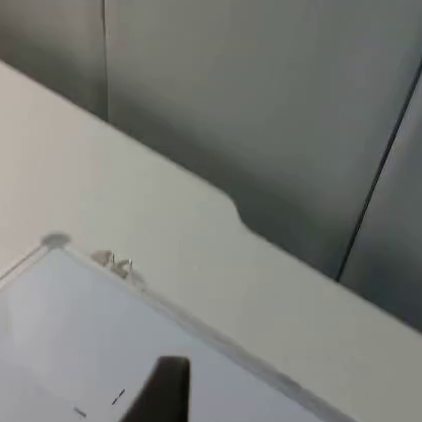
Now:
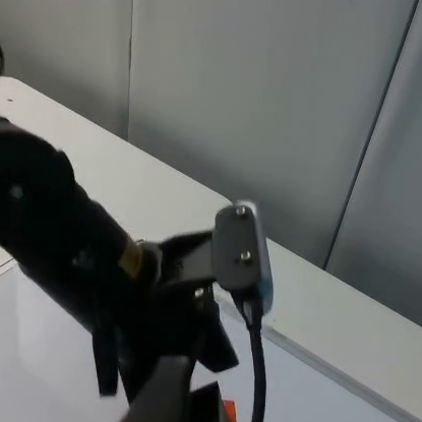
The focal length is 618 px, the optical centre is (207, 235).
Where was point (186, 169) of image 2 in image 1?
[176, 152]
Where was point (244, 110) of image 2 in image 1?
[243, 89]
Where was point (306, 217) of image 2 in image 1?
[318, 213]
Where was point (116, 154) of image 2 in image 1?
[93, 139]
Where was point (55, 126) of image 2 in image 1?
[21, 106]
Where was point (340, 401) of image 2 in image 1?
out of view
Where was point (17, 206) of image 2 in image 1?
moved
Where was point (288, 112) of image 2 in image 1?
[296, 94]
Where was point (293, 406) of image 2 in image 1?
out of view
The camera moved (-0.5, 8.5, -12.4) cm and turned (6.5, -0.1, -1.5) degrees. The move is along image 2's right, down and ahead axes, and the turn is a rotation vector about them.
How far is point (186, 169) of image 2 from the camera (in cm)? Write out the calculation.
Same point in image 1: (176, 152)
Lens distortion: small
With the camera's turn undone = (176, 152) rotated by (-6.5, 0.1, 1.5) degrees = (179, 222)
Disparity in y = 222 - 169 = 53 px
Pixels from centre = 222 - 235 = -13 px
Depth = (focal length * move down - pixels from centre * move ahead) / disparity = (618 * 8.5 - (-13) * (-12.4)) / 53 = (5253 - 161.2) / 53 = 5091.8 / 53 = 96.1 cm
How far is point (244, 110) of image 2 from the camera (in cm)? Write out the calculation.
Same point in image 1: (243, 89)
Lens distortion: small
With the camera's turn undone = (243, 89) rotated by (-6.5, 0.1, 1.5) degrees = (246, 162)
Disparity in y = 162 - 110 = 52 px
Pixels from centre = 162 - 235 = -73 px
Depth = (focal length * move down - pixels from centre * move ahead) / disparity = (618 * 8.5 - (-73) * (-12.4)) / 52 = (5253 - 905.2) / 52 = 4347.8 / 52 = 83.6 cm
